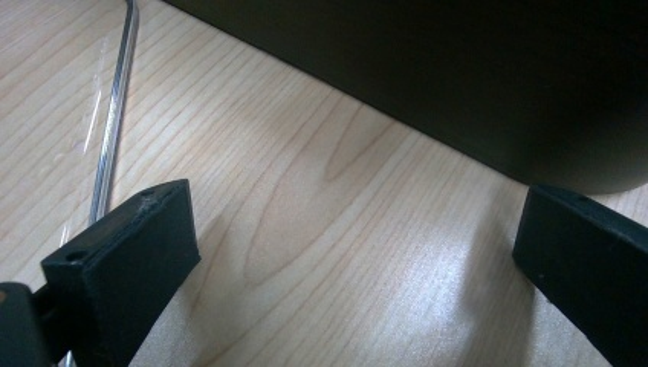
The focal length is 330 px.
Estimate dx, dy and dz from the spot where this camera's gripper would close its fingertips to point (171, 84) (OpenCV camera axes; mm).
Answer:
(-65, -44, 7)

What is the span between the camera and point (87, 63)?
0.125 m

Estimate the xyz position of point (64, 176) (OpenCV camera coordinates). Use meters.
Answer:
(-0.082, -0.002, 0.104)

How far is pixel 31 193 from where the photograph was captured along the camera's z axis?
0.102 metres

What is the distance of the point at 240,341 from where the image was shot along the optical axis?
0.085m

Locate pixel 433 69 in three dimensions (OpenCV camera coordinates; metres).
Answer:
(0.029, -0.030, 0.088)

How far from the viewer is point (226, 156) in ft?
0.355

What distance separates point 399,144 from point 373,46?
3.3cm

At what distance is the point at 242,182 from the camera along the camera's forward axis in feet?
0.341

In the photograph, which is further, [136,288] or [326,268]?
[326,268]

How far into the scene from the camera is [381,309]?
8.9 cm

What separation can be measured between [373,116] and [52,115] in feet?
0.366

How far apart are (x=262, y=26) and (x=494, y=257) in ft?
0.346

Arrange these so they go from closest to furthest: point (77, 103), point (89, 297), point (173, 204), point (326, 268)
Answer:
point (89, 297), point (173, 204), point (326, 268), point (77, 103)

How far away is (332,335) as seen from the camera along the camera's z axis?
0.086m

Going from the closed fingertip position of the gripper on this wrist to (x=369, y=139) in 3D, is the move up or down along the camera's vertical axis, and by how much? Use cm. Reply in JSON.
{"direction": "up", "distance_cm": 2.2}

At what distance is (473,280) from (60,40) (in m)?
0.172

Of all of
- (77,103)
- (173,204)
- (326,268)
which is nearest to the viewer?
(173,204)

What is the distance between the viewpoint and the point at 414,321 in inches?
3.44

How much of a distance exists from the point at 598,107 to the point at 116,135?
135mm

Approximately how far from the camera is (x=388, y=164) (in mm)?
107

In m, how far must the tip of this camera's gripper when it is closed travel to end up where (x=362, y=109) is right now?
0.034

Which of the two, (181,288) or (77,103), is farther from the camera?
(77,103)

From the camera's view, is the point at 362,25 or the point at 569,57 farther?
the point at 362,25

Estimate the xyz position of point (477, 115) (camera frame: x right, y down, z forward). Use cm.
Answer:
(4.2, -1.9, 9.1)

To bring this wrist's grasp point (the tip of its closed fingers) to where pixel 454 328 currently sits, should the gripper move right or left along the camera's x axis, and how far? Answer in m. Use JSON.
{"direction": "right", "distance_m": 0.025}

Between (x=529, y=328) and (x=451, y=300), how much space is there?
2.1 centimetres
